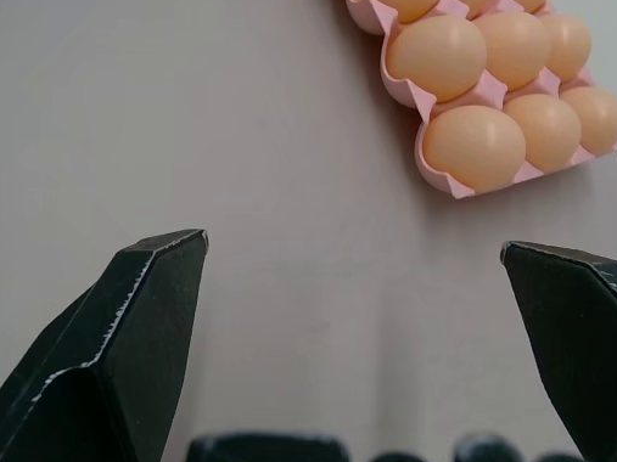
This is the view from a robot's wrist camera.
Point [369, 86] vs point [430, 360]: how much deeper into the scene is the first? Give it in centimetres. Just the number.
5.7
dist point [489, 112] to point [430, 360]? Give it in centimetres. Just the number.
11.0
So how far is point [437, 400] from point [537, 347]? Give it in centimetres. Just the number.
10.5
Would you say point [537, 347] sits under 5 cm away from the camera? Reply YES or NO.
NO
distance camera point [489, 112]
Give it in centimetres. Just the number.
20.8
